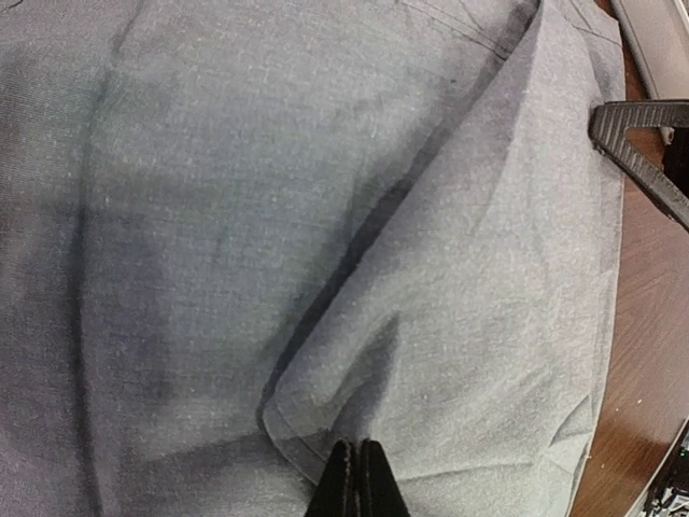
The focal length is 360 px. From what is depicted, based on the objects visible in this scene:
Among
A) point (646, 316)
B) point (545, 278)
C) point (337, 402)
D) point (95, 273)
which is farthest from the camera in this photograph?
point (646, 316)

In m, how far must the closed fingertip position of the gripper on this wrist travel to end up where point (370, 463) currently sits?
0.017

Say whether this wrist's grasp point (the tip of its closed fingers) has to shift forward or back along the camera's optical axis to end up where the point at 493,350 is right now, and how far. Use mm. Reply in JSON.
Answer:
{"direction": "forward", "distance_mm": 30}

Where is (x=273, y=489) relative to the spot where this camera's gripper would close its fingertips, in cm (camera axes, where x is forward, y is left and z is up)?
(0.6, 2.6, -1.7)

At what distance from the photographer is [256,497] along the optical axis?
97 mm

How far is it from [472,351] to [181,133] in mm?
115

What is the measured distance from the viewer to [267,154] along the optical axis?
100 mm

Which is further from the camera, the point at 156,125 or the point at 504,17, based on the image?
the point at 504,17

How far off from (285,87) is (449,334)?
94 millimetres

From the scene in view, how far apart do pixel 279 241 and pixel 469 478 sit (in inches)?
4.66

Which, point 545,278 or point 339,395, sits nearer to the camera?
point 339,395

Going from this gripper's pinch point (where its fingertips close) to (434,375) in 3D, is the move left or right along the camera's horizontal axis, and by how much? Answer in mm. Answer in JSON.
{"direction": "right", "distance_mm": 25}

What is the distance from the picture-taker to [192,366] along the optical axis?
9.0cm

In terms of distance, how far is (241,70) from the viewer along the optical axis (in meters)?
0.095

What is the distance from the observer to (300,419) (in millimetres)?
99

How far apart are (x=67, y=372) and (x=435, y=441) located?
118 mm

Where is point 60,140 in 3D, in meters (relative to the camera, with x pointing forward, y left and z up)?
(0.065, 0.072, 0.032)

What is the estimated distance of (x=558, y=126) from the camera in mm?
125

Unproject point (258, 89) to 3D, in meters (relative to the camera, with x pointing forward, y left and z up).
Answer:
(0.098, 0.029, 0.054)

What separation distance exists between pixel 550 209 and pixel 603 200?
0.074 m

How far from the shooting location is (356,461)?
0.089 metres

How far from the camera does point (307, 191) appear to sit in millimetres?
105

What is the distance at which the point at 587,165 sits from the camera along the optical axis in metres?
0.136

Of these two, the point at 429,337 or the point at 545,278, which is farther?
the point at 545,278

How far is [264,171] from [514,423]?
0.447ft

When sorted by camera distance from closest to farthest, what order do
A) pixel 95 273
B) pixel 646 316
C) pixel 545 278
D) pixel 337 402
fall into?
pixel 95 273
pixel 337 402
pixel 545 278
pixel 646 316

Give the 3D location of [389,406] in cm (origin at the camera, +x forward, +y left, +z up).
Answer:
(10.5, -1.1, -4.2)
